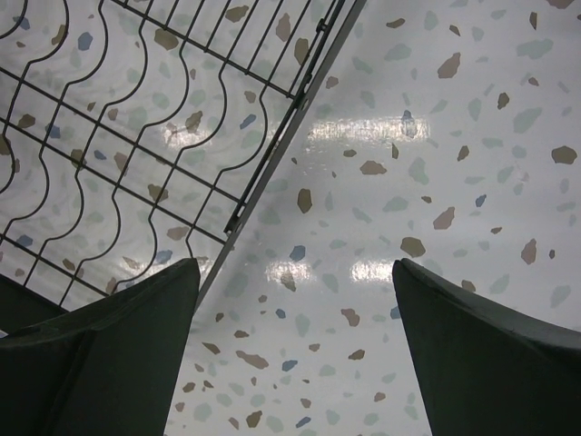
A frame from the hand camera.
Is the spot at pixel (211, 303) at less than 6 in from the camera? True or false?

false

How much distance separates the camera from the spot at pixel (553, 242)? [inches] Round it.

approximately 11 in

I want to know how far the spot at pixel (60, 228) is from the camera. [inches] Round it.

approximately 13 in

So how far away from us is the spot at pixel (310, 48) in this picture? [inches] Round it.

approximately 11 in

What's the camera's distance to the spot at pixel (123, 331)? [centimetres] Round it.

approximately 9 cm

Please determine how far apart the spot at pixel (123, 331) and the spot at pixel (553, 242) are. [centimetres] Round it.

approximately 32 cm

